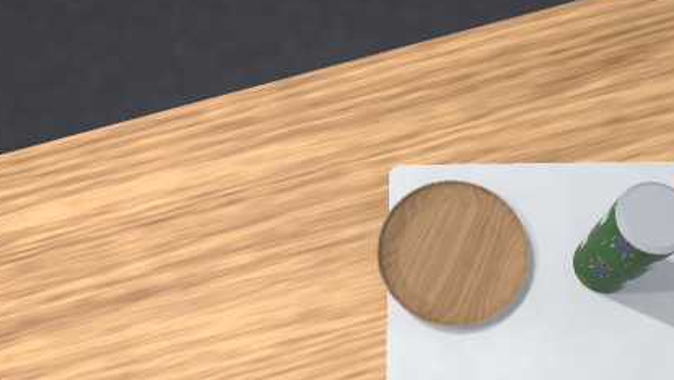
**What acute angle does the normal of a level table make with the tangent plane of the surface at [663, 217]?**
around 90°

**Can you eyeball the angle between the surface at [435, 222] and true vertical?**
around 90°

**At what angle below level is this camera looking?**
around 66°

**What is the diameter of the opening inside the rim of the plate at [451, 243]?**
around 5.2 in

